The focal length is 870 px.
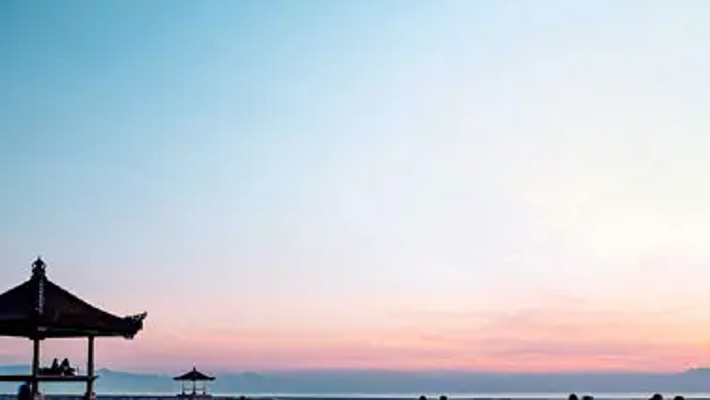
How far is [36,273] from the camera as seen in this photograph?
2189 cm

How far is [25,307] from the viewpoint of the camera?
69.8 feet

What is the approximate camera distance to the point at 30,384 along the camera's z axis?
21.7 m

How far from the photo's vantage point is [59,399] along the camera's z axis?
23384mm

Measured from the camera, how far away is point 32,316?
814 inches
